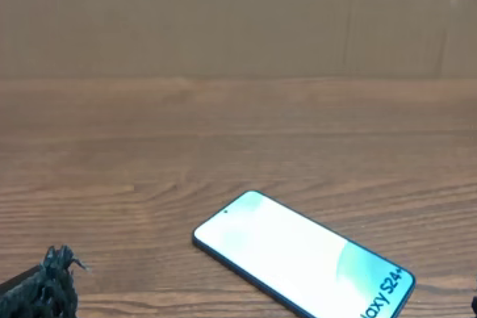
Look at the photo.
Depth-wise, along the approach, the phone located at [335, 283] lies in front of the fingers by 148 mm.
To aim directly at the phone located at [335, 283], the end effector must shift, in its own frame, down.
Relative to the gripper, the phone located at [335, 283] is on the right.
